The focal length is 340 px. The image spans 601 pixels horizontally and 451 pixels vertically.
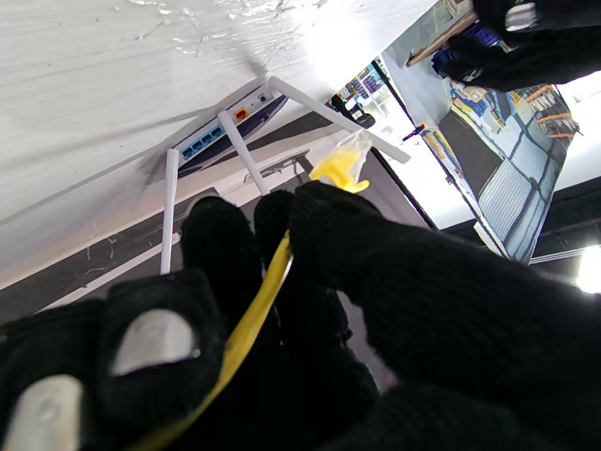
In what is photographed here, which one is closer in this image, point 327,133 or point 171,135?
point 171,135

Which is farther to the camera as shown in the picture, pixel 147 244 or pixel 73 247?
pixel 147 244

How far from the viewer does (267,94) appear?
1.439ft

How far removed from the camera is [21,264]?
0.422 metres

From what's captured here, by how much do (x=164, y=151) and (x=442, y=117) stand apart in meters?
1.705

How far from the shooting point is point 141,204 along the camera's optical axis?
550 mm

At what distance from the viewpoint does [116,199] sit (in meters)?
0.454

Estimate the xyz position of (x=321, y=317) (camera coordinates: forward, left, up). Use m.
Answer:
(0.108, -0.006, -0.029)

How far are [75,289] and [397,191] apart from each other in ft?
3.034

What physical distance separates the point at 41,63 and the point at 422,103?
1.806 m

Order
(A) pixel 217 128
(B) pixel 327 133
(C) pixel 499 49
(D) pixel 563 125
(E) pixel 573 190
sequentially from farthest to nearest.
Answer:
(E) pixel 573 190, (D) pixel 563 125, (B) pixel 327 133, (A) pixel 217 128, (C) pixel 499 49

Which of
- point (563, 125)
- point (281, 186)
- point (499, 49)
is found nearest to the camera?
point (499, 49)

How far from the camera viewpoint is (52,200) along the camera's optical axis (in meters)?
0.319

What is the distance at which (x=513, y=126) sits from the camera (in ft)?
7.175

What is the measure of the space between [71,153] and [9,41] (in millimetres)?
136

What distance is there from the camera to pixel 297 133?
2.987 feet

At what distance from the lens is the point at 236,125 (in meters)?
0.421

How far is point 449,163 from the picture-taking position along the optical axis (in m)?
1.632

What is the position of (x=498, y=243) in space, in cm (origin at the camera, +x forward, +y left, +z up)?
(165.7, -91.3, -8.6)

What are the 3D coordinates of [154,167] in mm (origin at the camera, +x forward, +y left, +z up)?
(438, 193, 76)

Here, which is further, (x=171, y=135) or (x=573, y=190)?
(x=573, y=190)

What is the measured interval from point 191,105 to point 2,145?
180 millimetres

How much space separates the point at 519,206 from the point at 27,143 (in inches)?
83.40
